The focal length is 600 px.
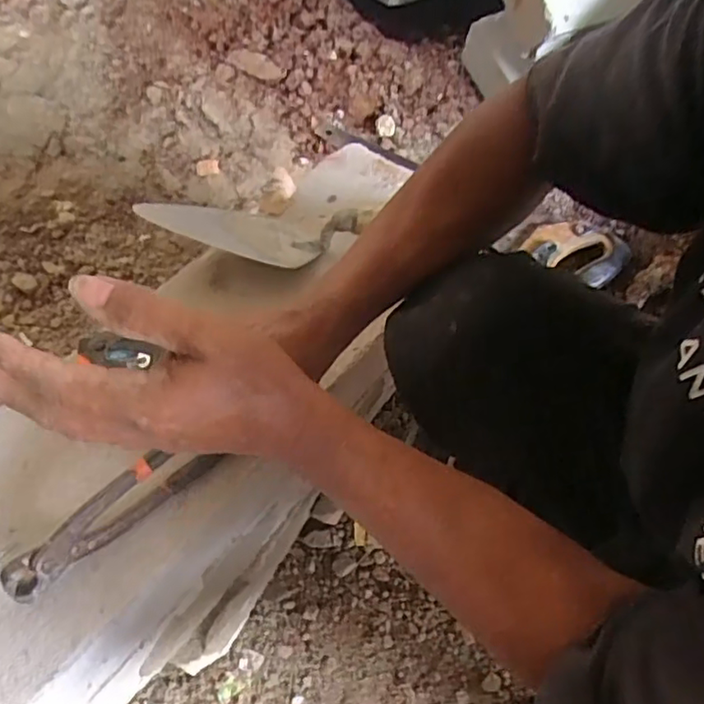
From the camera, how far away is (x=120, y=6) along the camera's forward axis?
1.080 m

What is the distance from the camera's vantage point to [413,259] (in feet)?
1.292

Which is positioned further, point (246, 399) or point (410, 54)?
point (410, 54)

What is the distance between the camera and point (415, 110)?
0.997m

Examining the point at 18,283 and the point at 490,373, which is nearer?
the point at 490,373

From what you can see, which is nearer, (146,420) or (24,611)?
(146,420)

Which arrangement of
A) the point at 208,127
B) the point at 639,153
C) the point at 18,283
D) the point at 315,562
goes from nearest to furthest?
the point at 639,153
the point at 315,562
the point at 18,283
the point at 208,127

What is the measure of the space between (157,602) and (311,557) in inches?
9.45

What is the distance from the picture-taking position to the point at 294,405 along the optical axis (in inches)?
11.45

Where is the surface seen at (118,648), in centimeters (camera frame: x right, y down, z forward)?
(-16.6, 21.2, 43.3)

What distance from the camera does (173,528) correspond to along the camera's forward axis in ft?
1.451

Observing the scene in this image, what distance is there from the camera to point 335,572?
646mm

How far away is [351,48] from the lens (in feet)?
3.292

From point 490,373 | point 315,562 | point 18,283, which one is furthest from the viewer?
point 18,283

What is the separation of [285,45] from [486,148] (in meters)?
0.752

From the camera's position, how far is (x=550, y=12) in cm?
83.0

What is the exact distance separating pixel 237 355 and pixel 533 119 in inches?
8.99

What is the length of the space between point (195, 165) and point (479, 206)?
0.708m

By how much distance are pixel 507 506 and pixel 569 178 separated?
18.7 cm

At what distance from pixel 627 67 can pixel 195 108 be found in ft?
2.661

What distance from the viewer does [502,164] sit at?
0.365m

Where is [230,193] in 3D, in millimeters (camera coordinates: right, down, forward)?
(-185, -244, 961)

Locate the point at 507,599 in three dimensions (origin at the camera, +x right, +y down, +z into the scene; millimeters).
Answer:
(75, 120, 280)
